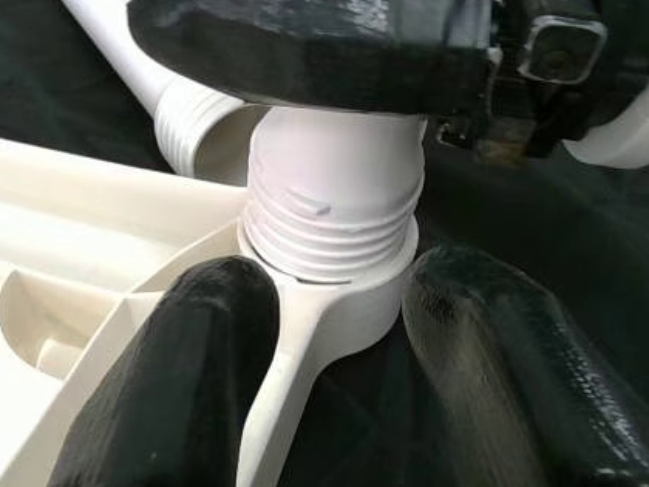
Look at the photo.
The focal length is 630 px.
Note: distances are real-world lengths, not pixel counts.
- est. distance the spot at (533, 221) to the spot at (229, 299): 16 cm.
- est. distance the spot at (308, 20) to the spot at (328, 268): 7 cm.
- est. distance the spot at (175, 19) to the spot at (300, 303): 8 cm.
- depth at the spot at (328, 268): 16 cm.
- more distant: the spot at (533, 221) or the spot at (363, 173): The spot at (533, 221).
